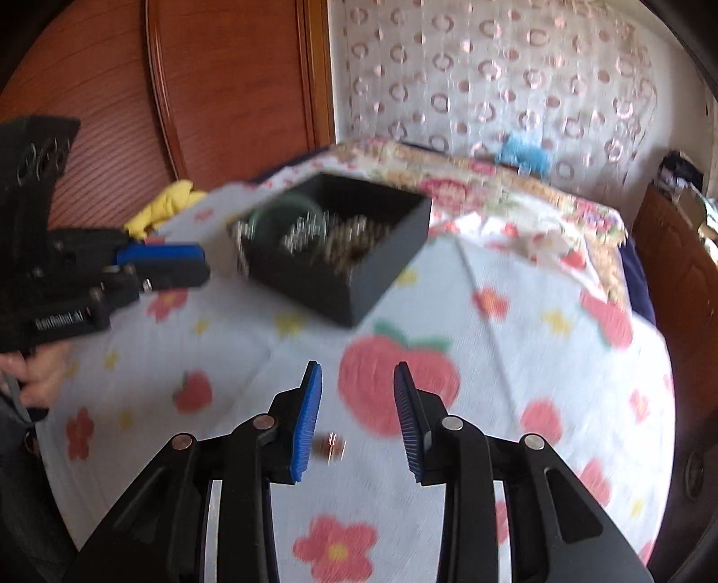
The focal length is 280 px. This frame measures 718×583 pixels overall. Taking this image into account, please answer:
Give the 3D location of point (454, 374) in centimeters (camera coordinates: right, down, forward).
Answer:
(6.3, 4.7, 16.9)

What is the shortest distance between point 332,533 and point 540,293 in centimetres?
24.6

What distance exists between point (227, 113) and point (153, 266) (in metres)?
0.979

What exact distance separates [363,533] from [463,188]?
110.6cm

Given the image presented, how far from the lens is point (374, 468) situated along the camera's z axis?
5.23 inches

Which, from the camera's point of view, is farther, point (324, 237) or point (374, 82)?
point (374, 82)

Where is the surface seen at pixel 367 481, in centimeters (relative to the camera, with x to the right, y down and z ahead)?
(0.5, 9.7, 12.8)

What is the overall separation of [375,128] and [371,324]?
215.5cm

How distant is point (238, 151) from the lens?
86.7cm

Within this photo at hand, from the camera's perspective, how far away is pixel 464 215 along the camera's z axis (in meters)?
0.770

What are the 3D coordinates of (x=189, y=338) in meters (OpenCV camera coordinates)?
(-0.140, 0.030, 0.197)

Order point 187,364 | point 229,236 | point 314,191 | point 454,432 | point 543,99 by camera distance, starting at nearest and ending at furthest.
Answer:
1. point 454,432
2. point 187,364
3. point 314,191
4. point 229,236
5. point 543,99

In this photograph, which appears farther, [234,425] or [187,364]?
[187,364]

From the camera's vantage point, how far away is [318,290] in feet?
0.601

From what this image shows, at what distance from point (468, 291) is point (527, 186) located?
1097 mm

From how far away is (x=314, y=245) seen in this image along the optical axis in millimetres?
251

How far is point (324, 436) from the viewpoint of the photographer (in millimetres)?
147

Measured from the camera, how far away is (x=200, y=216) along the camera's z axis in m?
0.342

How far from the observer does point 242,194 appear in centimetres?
37.6

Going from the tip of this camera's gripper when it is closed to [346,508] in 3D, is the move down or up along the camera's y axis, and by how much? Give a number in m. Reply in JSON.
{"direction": "down", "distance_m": 0.073}

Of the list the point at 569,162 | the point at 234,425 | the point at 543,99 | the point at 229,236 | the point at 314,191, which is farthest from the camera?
the point at 569,162

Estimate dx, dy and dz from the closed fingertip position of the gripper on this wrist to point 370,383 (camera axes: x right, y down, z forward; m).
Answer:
(0.007, 0.014, 0.040)

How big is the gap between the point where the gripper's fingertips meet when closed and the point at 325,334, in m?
0.073

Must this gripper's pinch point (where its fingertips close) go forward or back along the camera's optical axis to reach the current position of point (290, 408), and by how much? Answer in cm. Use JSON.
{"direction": "back", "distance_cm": 4.4}

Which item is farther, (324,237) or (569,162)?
(569,162)

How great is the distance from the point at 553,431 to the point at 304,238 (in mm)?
263

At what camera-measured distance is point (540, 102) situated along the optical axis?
111.8cm
